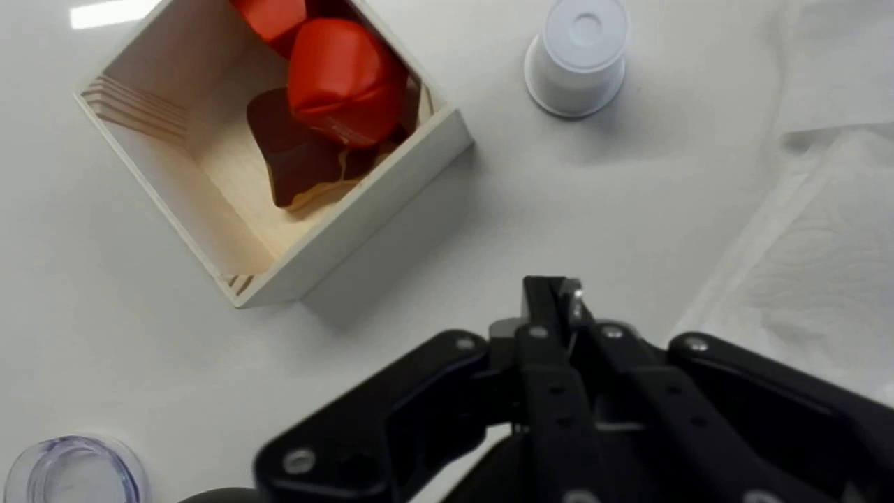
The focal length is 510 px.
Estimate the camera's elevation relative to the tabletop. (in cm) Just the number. 27.0
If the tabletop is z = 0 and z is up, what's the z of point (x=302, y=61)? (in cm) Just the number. 5.6
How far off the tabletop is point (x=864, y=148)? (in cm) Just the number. 2.5
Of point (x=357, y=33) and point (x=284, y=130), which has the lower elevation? point (x=284, y=130)
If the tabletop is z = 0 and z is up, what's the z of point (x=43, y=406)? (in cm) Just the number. 0.0
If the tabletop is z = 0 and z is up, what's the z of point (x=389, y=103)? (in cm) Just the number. 4.8
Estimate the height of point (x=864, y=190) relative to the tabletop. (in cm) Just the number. 2.3
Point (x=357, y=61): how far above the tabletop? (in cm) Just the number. 6.0
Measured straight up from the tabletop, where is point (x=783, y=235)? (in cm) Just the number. 1.6
